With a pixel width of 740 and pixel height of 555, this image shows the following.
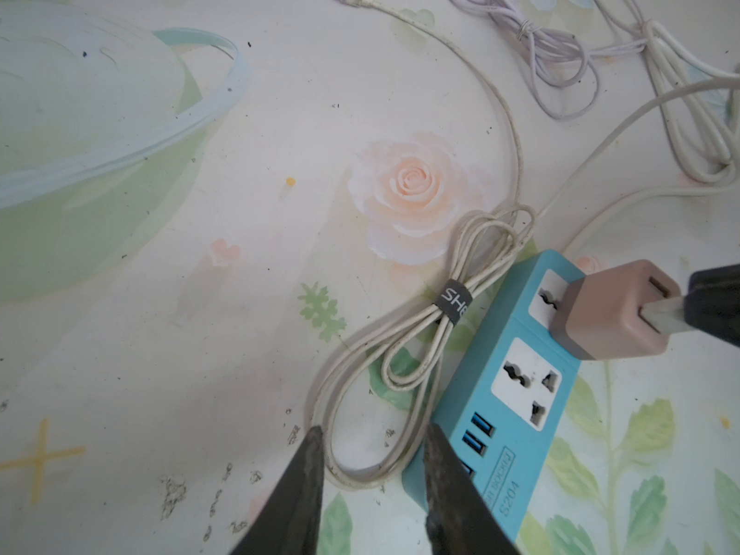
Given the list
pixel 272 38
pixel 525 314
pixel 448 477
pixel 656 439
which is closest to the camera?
pixel 448 477

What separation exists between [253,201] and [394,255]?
9.6 centimetres

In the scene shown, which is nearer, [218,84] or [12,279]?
[12,279]

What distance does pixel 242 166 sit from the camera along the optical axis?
20.4cm

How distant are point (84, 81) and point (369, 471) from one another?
281 mm

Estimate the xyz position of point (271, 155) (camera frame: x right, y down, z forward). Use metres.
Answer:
(-0.066, -0.077, 0.210)

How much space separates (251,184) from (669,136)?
15.44 inches

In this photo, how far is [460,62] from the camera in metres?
0.270

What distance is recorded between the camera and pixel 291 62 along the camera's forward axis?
0.235m

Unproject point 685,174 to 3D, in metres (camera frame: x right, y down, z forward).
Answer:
(0.304, -0.093, 0.289)

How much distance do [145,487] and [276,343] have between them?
8.2cm

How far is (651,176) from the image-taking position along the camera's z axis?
0.278 metres

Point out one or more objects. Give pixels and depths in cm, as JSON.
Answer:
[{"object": "pink USB adapter", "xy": [611, 317], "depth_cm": 14.4}, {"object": "blue power strip", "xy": [510, 393], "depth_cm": 16.5}, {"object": "pale green basin", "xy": [63, 144], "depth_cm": 18.5}]

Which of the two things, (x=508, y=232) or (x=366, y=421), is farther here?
(x=508, y=232)

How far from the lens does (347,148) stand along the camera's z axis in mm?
223

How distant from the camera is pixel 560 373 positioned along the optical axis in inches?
6.86

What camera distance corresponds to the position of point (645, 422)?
0.687 feet

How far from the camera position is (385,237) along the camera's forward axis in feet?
0.688
